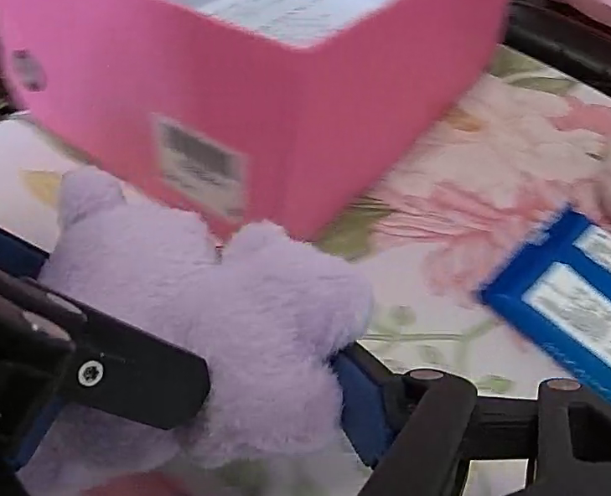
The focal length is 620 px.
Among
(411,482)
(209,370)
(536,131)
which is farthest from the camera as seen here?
(536,131)

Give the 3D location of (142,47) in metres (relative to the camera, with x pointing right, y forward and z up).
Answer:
(-0.064, 0.235, 0.080)

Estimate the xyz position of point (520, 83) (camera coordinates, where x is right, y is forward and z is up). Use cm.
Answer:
(16.0, 42.7, 11.6)

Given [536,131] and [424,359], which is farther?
[536,131]

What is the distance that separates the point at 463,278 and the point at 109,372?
0.711ft

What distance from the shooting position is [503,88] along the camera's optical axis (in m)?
0.42

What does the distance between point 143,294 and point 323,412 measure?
47 mm

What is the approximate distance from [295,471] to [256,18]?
342 millimetres

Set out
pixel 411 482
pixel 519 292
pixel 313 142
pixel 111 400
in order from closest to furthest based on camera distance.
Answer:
1. pixel 411 482
2. pixel 111 400
3. pixel 313 142
4. pixel 519 292

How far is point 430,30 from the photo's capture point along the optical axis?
296mm

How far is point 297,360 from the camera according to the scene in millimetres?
132

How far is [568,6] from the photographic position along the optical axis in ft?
2.89

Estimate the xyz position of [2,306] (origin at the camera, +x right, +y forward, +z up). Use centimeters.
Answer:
(-4.1, 7.9, -0.9)

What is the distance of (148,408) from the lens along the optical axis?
4.34 inches

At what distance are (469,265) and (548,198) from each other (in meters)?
0.08

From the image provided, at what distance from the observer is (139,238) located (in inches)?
5.85

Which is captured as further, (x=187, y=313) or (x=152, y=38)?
(x=152, y=38)

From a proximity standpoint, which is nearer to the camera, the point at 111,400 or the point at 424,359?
the point at 111,400

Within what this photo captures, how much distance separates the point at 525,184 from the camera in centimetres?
34.4

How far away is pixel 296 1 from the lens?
0.47m

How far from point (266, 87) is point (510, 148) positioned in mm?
212

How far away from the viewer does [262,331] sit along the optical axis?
132 mm

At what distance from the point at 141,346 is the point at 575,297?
0.714 ft
